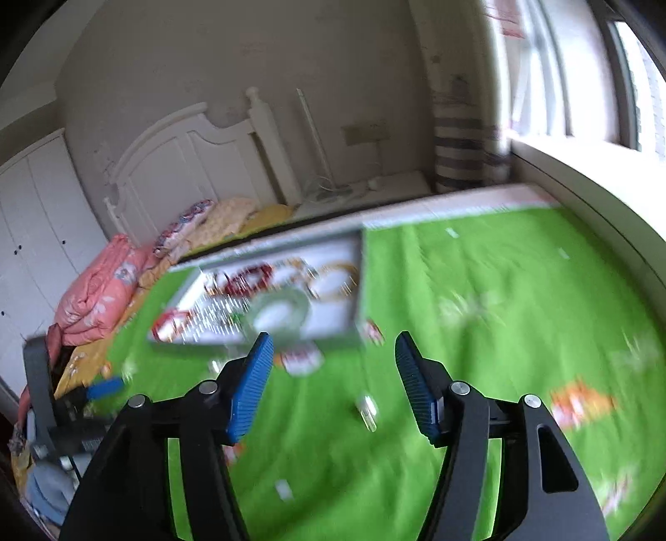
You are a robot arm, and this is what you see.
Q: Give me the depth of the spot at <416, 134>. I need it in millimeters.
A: roughly 872 mm
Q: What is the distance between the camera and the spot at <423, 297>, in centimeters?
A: roughly 23.3 cm
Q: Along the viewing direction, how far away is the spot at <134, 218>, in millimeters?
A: roughly 1345 mm
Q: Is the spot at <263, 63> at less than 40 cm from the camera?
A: no
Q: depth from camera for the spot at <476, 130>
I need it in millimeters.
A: roughly 534 mm
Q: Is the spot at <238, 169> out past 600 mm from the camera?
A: yes
